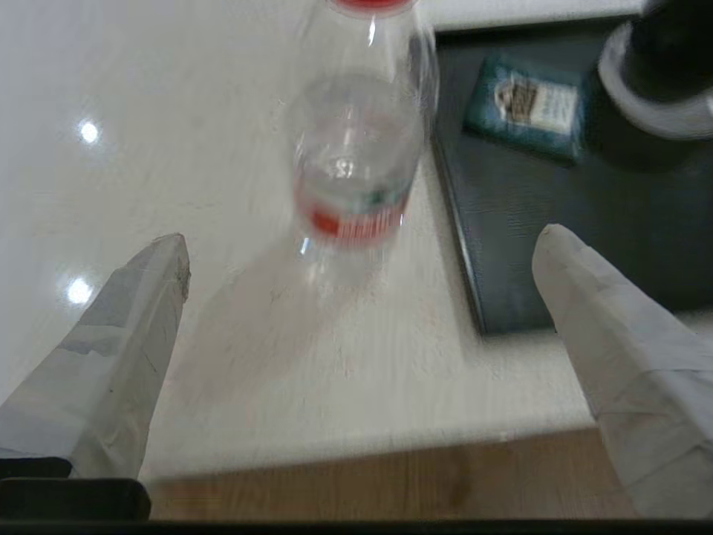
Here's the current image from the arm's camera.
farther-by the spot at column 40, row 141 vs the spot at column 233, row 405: 6.7 cm
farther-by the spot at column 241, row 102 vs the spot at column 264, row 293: 6.1 cm
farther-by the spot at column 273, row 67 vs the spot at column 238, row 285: 7.5 cm
